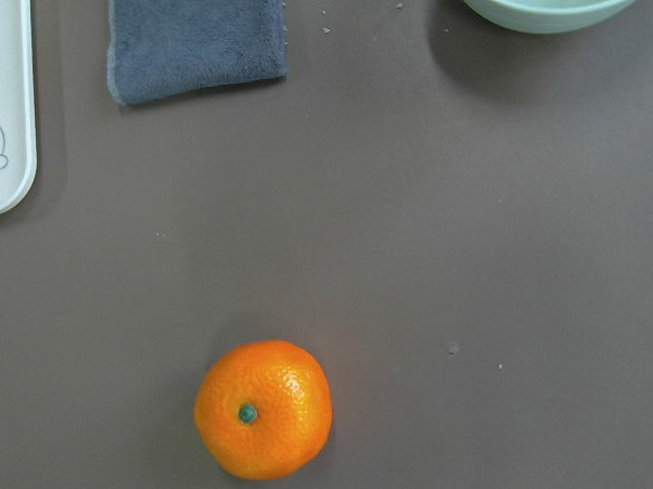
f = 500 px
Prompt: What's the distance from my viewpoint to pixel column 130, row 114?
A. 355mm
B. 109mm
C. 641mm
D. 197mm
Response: A. 355mm

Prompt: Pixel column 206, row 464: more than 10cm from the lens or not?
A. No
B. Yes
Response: B. Yes

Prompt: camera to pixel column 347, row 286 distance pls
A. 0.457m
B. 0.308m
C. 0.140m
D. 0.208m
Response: B. 0.308m

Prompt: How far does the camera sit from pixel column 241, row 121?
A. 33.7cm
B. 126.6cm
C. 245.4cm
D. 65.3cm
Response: A. 33.7cm

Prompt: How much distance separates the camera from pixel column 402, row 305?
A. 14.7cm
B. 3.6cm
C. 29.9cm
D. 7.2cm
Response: C. 29.9cm

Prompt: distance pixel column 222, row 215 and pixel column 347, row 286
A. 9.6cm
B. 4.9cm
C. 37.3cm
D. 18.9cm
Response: A. 9.6cm

